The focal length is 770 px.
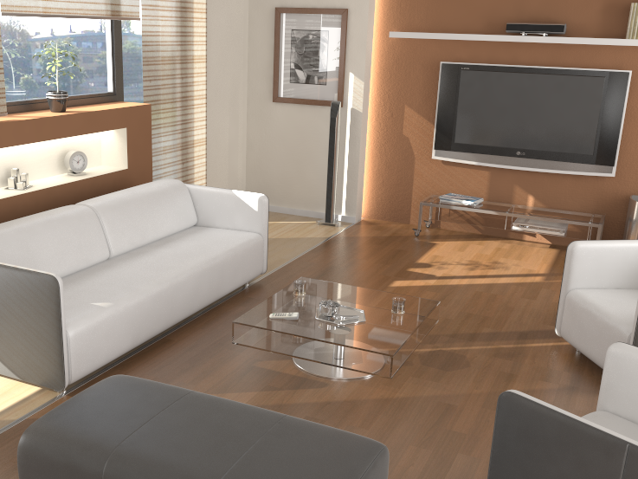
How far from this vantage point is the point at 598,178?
6864 millimetres

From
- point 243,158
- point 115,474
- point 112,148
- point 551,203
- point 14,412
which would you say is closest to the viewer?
point 115,474

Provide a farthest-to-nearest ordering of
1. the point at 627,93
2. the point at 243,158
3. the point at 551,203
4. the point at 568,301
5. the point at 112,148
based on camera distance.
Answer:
the point at 243,158, the point at 551,203, the point at 627,93, the point at 112,148, the point at 568,301

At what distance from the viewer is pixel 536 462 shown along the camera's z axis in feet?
8.43

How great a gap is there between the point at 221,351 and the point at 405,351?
44.1 inches

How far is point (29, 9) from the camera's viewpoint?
191 inches

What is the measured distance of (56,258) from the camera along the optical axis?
14.4ft

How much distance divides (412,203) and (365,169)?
0.57m

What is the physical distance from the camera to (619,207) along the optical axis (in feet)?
22.5

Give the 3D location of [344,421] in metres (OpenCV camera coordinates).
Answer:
(0.13, 0.88, 3.70)

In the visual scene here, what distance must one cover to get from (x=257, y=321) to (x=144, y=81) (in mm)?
2822

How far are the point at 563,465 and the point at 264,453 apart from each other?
101 centimetres

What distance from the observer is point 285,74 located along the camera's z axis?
24.7 feet

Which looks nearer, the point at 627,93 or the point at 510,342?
the point at 510,342

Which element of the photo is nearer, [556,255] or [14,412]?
[14,412]

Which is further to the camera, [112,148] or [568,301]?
[112,148]

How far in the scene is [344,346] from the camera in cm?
413

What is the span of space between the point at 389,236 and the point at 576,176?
171cm

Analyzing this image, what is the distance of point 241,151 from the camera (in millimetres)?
7784

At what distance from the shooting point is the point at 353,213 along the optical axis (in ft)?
24.8

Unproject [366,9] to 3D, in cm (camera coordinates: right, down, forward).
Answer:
(43, -207, 708)

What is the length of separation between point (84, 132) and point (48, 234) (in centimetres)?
125

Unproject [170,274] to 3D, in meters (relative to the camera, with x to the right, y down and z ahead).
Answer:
(-0.89, 0.21, 4.55)
